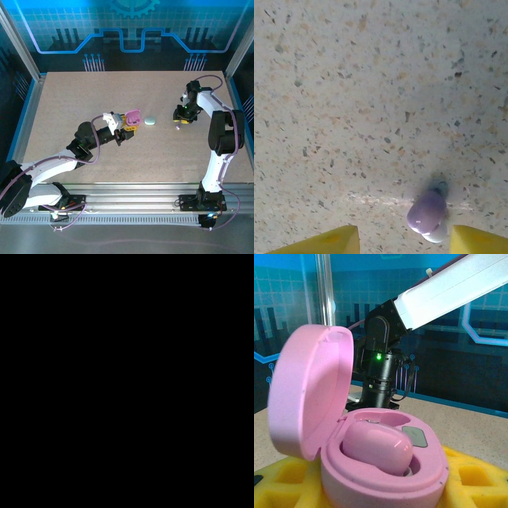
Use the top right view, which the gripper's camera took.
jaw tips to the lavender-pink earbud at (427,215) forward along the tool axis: 2.4 cm.
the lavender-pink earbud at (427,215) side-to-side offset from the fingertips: 1.1 cm to the right.
